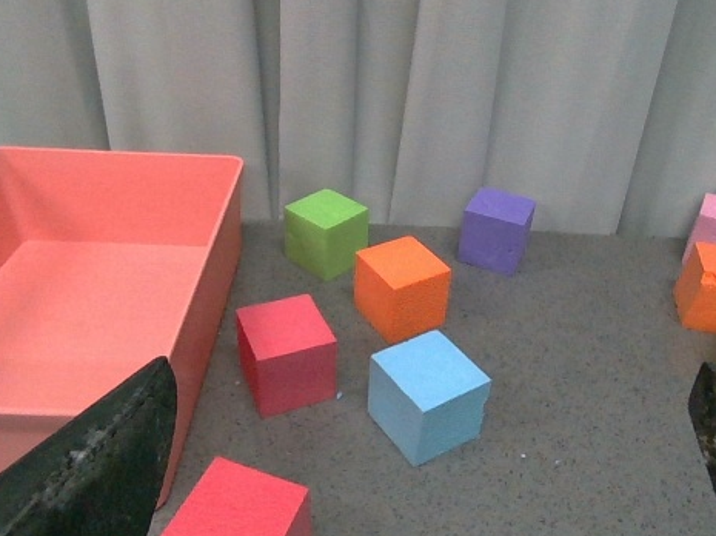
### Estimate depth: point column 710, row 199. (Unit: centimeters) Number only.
64.9

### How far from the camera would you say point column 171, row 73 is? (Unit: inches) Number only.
24.4

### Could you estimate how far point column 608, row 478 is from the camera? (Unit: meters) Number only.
0.427

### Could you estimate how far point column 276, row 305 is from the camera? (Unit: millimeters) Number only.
477

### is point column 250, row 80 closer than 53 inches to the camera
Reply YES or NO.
YES

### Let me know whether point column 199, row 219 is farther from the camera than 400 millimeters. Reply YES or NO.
YES

